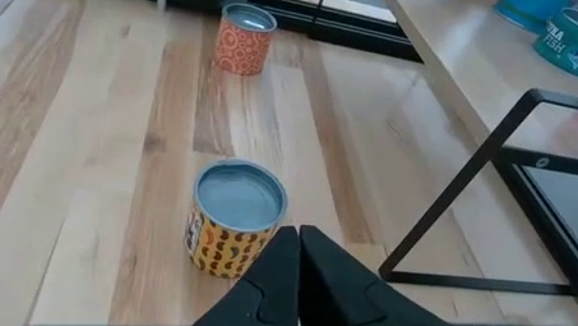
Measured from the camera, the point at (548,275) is 400 mm away.
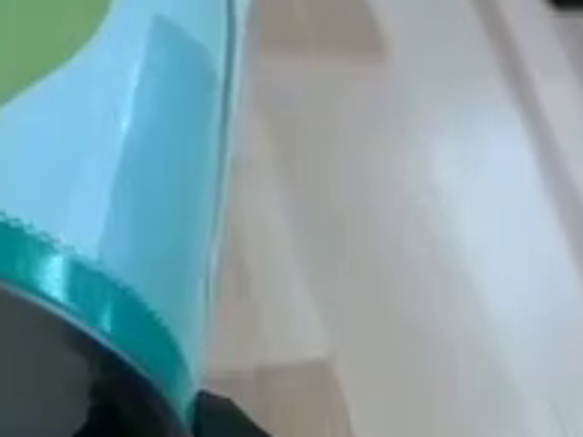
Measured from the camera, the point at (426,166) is 235 mm away.
